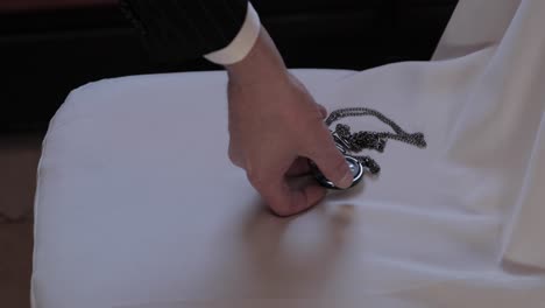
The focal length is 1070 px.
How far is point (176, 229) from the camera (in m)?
1.077
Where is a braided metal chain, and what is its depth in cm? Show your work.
Pixel: (368, 135)
Edges: (325, 123), (425, 146)
Span in the image = √((425 - 325)² + (146 - 123)²) = 103 px
True span ≈ 11.5 cm
Depth = focal length · true span / span in the image = 1070 · 11.5 / 103 = 119.5 cm
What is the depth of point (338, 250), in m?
1.042
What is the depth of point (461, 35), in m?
1.318
